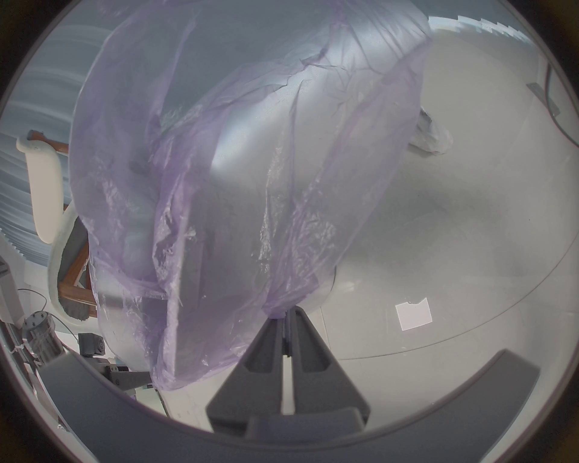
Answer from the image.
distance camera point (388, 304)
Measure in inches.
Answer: Estimated at 7.5in.
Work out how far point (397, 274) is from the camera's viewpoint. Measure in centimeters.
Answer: 19.7cm, roughly.
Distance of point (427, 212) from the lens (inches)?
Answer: Close to 7.3in.
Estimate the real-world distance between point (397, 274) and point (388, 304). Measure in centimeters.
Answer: Roughly 4.6cm.
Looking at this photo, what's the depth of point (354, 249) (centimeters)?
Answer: Looks like 24.9cm.
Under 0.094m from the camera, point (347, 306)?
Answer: no
